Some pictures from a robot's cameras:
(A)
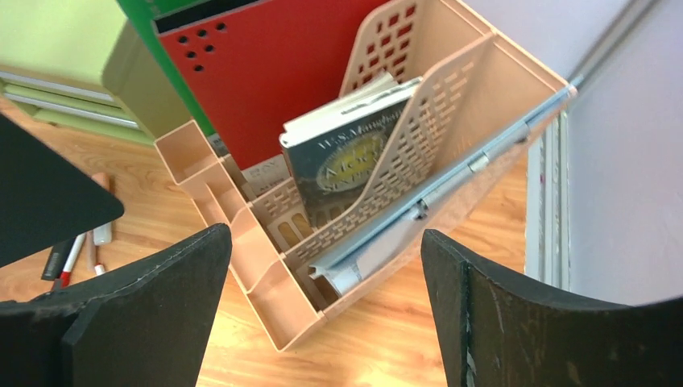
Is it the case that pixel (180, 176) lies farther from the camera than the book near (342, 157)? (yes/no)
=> Yes
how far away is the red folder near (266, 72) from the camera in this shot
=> The depth is 12.6 inches.
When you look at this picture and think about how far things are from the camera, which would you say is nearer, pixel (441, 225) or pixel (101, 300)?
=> Pixel (101, 300) is closer.
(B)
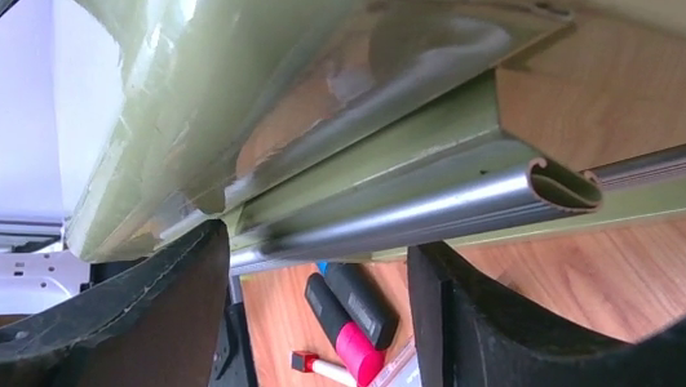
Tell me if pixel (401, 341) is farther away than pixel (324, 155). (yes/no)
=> Yes
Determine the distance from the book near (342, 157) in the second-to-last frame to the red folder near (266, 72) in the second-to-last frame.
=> About 4.4 inches apart.
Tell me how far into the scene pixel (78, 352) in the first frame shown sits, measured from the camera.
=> 2.5 inches, roughly.
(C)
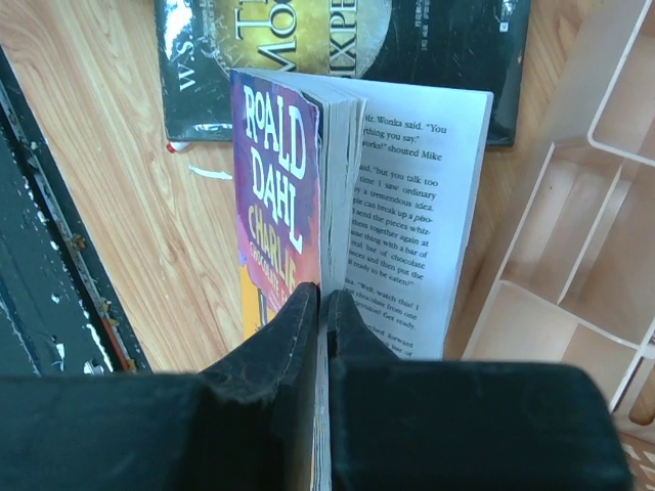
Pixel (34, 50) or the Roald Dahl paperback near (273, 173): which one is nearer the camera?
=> the Roald Dahl paperback near (273, 173)
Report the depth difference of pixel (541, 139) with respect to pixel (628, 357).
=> by 2.0 inches
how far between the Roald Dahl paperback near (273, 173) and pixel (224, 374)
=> That's roughly 4.1 inches.
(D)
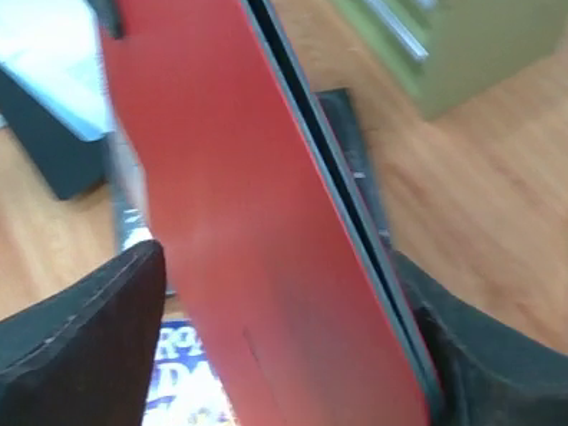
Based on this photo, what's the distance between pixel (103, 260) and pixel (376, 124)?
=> Roughly 10.6 inches.
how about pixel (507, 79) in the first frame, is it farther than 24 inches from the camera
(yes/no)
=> No
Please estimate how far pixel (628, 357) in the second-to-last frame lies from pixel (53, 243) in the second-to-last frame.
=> I'd say 15.3 inches.
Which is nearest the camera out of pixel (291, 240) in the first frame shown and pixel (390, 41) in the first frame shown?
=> It's pixel (390, 41) in the first frame shown.
